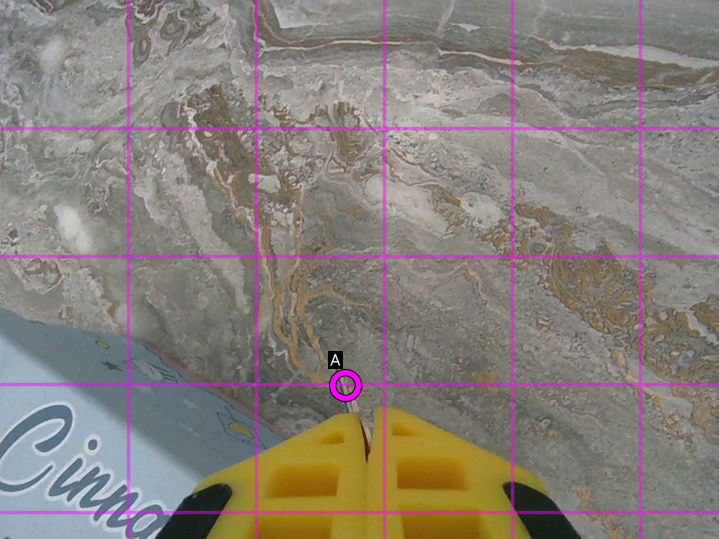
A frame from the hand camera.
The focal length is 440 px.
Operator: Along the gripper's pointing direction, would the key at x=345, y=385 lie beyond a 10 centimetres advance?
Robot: no
